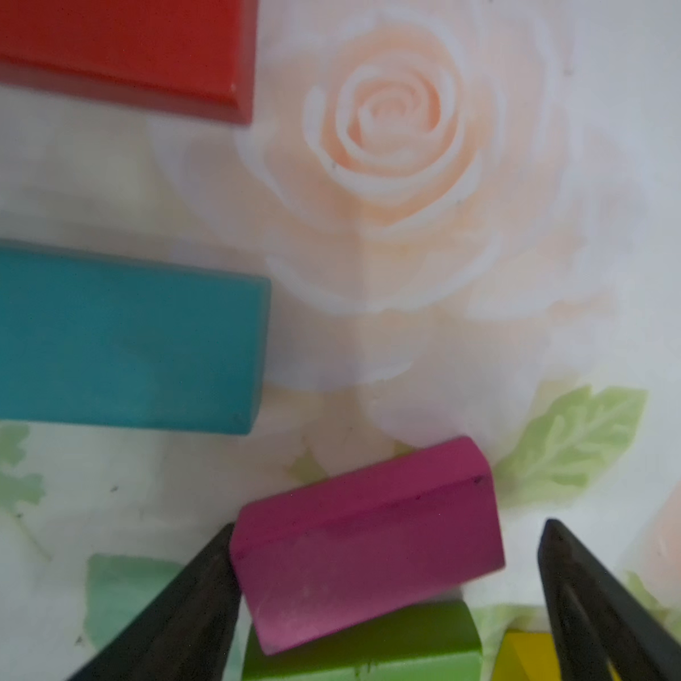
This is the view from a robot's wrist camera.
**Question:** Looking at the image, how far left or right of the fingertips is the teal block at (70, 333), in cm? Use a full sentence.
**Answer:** The left-right offset of the teal block at (70, 333) with respect to the end effector is 6.0 cm to the left.

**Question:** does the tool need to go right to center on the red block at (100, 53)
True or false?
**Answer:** false

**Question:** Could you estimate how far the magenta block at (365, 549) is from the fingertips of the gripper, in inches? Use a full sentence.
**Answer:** Distance from the claw tips to the magenta block at (365, 549) is estimated at 0.4 in.

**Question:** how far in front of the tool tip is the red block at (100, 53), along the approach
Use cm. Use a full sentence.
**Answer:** Ignoring sideways offset, the red block at (100, 53) is ahead of the fingertips along the gripper's axis by 1.4 cm.

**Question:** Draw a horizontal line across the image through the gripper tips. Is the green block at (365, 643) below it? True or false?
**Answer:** True.

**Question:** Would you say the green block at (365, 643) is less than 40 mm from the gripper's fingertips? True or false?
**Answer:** true

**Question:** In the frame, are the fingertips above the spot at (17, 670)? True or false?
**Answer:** True.

